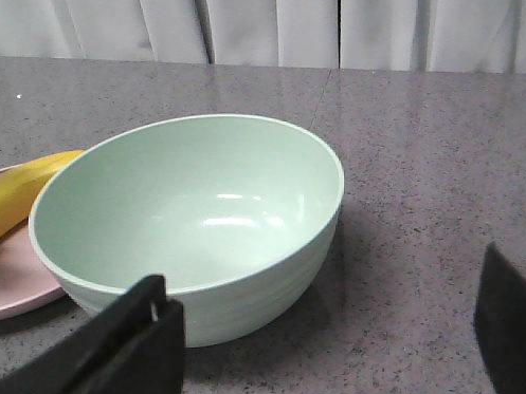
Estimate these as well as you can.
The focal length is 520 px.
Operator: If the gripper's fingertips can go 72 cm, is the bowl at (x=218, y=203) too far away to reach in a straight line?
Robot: No
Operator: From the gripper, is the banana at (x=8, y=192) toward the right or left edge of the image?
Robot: Left
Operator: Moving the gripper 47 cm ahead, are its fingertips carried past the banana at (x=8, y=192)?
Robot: Yes
